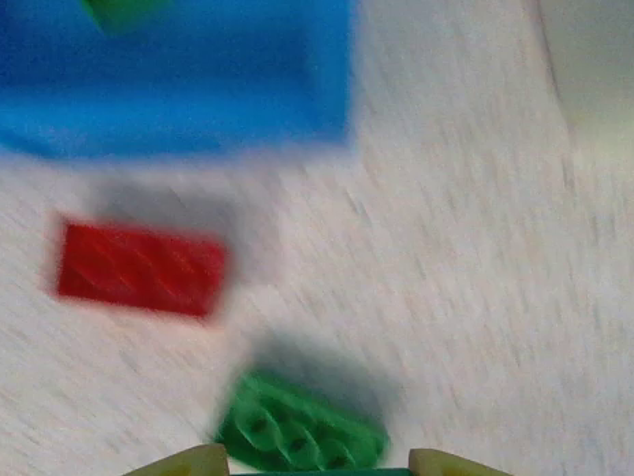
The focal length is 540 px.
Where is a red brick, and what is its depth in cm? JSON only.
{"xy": [141, 271], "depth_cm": 20.1}
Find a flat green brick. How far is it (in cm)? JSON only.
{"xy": [301, 424], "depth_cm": 20.4}
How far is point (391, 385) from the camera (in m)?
0.220
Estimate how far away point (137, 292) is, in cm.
20.1
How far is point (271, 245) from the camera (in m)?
0.221
